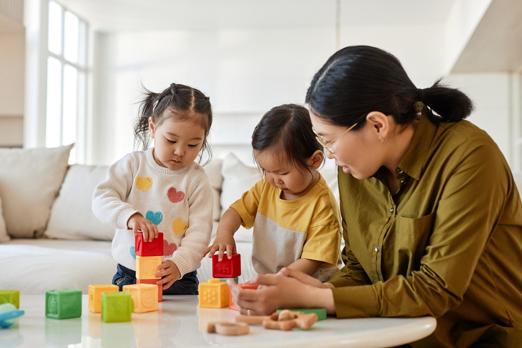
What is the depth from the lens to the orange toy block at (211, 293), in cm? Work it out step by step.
Opposite edges: (198, 293), (229, 293)
True size parallel to the image plane ≈ 6.7 cm
Size in the image = 229 − 198 = 31 px
Focal length ≈ 510 px
Distance from the camera = focal length × true size ÷ size in the image = 510 × 6.7 ÷ 31 = 110.2 cm
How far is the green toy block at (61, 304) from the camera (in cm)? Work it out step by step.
Opposite edges: (45, 304), (81, 304)
True size parallel to the image plane ≈ 7.0 cm
Size in the image = 81 − 45 = 36 px
Distance from the camera = focal length × true size ÷ size in the image = 510 × 7.0 ÷ 36 = 99.2 cm
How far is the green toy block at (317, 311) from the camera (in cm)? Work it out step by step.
Opposite edges: (275, 311), (326, 311)
True size parallel to the image plane ≈ 9.3 cm
Size in the image = 326 − 275 = 51 px
Distance from the camera = focal length × true size ÷ size in the image = 510 × 9.3 ÷ 51 = 93.0 cm
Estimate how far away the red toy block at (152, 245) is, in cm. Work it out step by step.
Opposite edges: (134, 244), (163, 244)
True size parallel to the image plane ≈ 6.6 cm
Size in the image = 163 − 134 = 29 px
Distance from the camera = focal length × true size ÷ size in the image = 510 × 6.6 ÷ 29 = 116.1 cm
